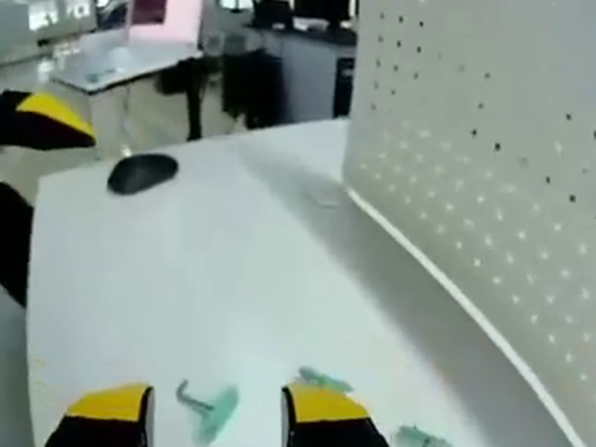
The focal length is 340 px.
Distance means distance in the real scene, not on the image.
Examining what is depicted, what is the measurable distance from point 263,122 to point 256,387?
100.68 inches

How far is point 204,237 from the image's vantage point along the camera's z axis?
0.350 m

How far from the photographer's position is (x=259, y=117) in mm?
2570

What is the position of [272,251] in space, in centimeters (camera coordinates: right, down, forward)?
(-2.5, 2.8, 34.5)

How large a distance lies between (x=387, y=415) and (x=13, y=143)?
30.0 cm

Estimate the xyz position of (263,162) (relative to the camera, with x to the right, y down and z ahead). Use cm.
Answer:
(-4.9, -8.9, 49.5)

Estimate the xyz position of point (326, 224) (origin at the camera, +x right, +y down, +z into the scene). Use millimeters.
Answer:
(33, 1, 391)

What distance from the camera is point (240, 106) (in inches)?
101.80

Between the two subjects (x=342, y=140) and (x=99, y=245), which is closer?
(x=99, y=245)

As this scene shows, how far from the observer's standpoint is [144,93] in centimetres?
324.0

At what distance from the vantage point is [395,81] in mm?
322

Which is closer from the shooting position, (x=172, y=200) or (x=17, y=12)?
(x=172, y=200)

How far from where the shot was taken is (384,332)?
0.916ft

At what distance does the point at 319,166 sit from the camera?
504mm

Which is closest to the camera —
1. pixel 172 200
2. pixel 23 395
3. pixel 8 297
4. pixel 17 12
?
pixel 23 395

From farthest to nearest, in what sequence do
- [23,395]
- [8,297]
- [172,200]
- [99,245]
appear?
[172,200] > [99,245] > [8,297] > [23,395]

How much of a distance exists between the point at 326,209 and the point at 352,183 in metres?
0.053

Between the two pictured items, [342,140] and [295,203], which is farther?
[342,140]

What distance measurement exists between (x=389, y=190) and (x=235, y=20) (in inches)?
171.47

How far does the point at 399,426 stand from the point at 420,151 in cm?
24.6

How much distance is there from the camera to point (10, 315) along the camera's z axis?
0.216m

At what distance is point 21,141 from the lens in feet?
0.439

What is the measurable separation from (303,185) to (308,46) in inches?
78.96
